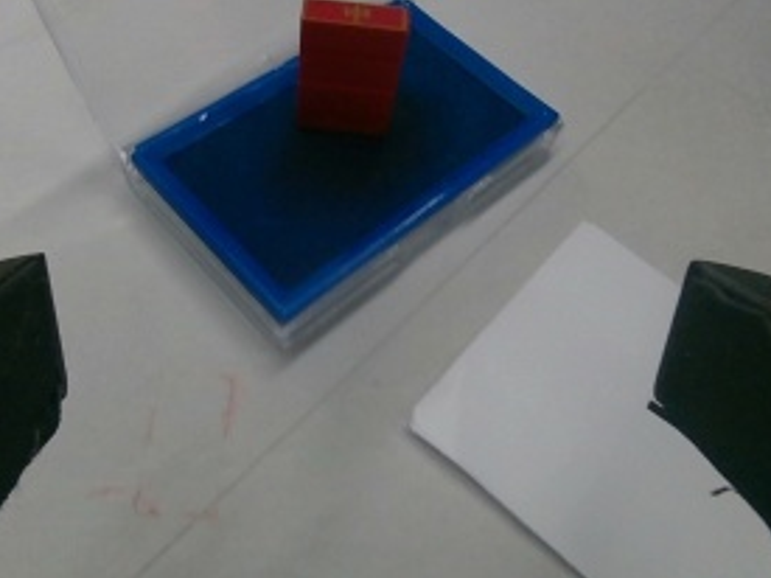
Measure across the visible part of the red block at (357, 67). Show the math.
True size ≈ 3.2 cm
Edges: (300, 62), (400, 72)
Apparent size = √((400 - 300)² + (72 - 62)²) = 100 px
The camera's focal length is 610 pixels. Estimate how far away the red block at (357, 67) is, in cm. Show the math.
Depth = focal length × true size / apparent size = 610 × 3.2 / 100 = 19.5 cm
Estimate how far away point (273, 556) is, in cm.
16.5
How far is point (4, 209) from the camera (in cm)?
21.1
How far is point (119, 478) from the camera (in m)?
0.172
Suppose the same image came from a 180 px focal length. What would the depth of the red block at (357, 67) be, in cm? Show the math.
Depth = focal length × true size / apparent size = 180 × 3.2 / 100 = 5.8 cm
